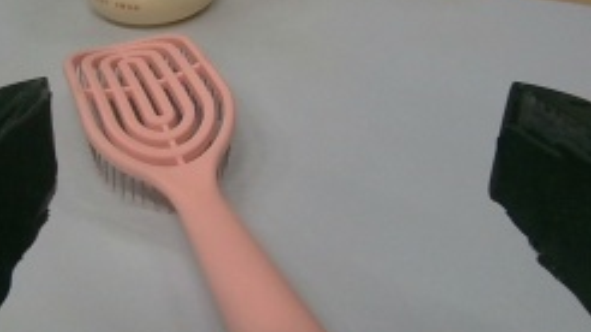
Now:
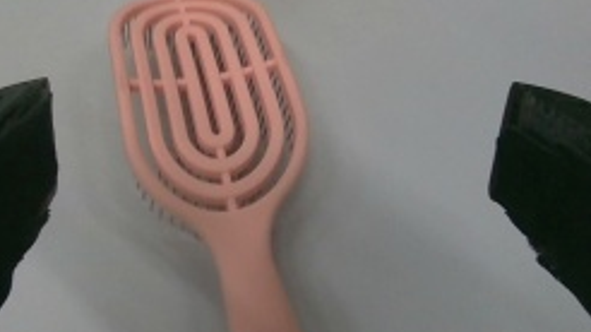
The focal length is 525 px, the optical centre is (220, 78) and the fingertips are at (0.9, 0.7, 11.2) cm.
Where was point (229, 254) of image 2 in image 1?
[184, 195]
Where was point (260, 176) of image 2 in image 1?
[199, 139]
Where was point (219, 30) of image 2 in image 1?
[153, 56]
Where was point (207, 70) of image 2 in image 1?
[147, 79]
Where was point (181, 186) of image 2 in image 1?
[136, 153]
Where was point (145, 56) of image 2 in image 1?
[95, 76]
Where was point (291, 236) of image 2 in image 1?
[239, 198]
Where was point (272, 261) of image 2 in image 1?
[222, 197]
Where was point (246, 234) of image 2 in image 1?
[196, 180]
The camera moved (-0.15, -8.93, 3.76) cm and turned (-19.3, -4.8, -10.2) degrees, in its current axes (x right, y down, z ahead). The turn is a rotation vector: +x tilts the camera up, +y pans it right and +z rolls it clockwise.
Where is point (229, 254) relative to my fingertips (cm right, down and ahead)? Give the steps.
Same point in image 1: (184, 195)
Lens distortion: small
Without the rotation = (184, 195) rotated by (19.3, 4.8, 10.2) degrees = (224, 13)
Shift in y = 13 - 254 = -241 px
Pixels from centre = 13 - 78 = -65 px
Depth = (focal length * move down - pixels from centre * move ahead) / shift = (525 * (-8.93) - (-65) * 3.76) / (-241) = (-4688.25 - (-244.4)) / (-241) = -4443.85 / (-241) = 18.4 cm
Right of the camera = (x - centre x) * depth / focal length = (229 - 220) * 18.4 / 525 = 0.3 cm
Down from the camera = (y - centre y) * depth / focal length = (254 - 78) * 18.4 / 525 = 6.2 cm
From the fingertips = (right, down, depth) - fingertips = (0.3, 6.2, 18.4) - (0.9, 0.7, 11.2) = (-0.6, 5.5, 7.2) cm
Between the fingers? no
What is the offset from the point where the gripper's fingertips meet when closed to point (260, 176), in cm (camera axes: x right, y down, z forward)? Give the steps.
Same point in image 1: (199, 139)
Lens distortion: small
Without the rotation = (199, 139) rotated by (19.3, 4.8, 10.2) degrees = (249, -40)
Shift in y = -40 - 176 = -216 px
Pixels from centre = -40 - 78 = -118 px
Depth = (focal length * move down - pixels from centre * move ahead) / shift = (525 * (-8.93) - (-118) * 3.76) / (-216) = (-4688.25 - (-443.68)) / (-216) = -4244.57 / (-216) = 19.7 cm
Right of the camera = (x - centre x) * depth / focal length = (260 - 220) * 19.7 / 525 = 1.5 cm
Down from the camera = (y - centre y) * depth / focal length = (176 - 78) * 19.7 / 525 = 3.7 cm
From the fingertips = (right, down, depth) - fingertips = (1.5, 3.7, 19.7) - (0.9, 0.7, 11.2) = (0.6, 3.0, 8.5) cm
Between the fingers? no
